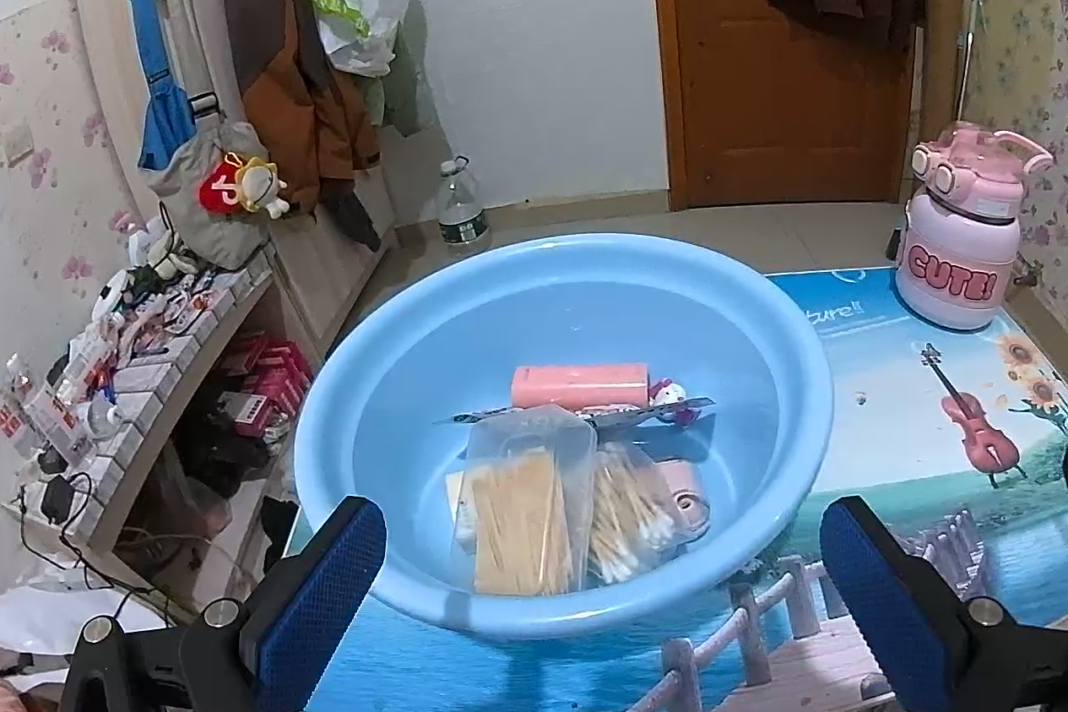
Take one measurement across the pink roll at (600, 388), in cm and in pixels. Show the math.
Real size ≈ 8.8 cm
Endpoints: (510, 390), (651, 387)
Size in the image = √((651 − 510)² + (390 − 387)²) = 141 px
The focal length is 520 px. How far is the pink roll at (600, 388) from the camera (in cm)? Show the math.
Distance = focal length × real size ÷ size in the image = 520 × 8.8 ÷ 141 = 32.5 cm
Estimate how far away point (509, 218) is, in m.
1.774
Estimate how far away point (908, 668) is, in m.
0.061
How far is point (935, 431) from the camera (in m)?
0.294
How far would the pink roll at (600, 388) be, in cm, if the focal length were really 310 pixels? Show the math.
Distance = focal length × real size ÷ size in the image = 310 × 8.8 ÷ 141 = 19.3 cm
